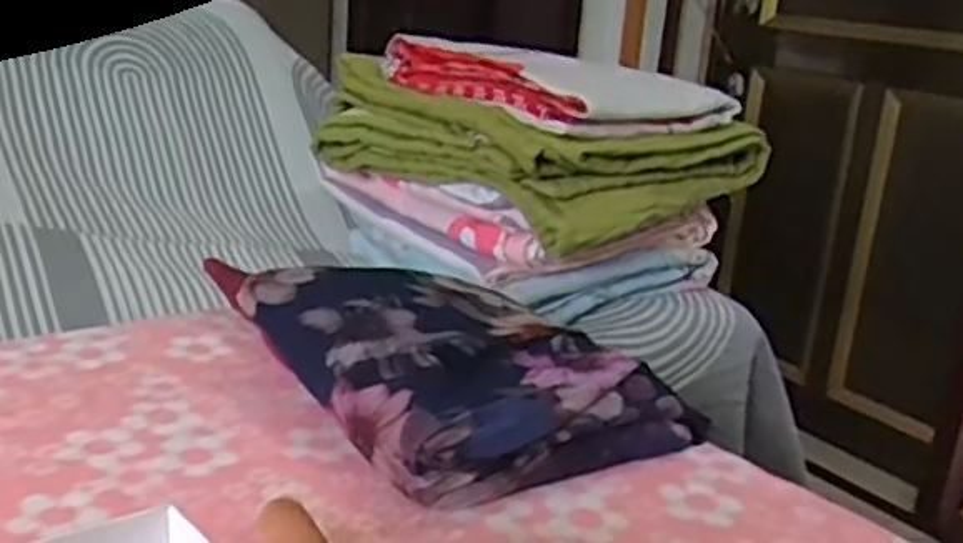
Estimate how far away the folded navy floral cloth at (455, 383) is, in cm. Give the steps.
Edges: (205, 258), (628, 460)
True size: about 29.3 cm
Size in pixels = sqrt((628 - 205)^2 + (460 - 258)^2) = 469 px
Focal length: about 970 px
Depth = focal length * true size / size in pixels = 970 * 29.3 / 469 = 60.6 cm
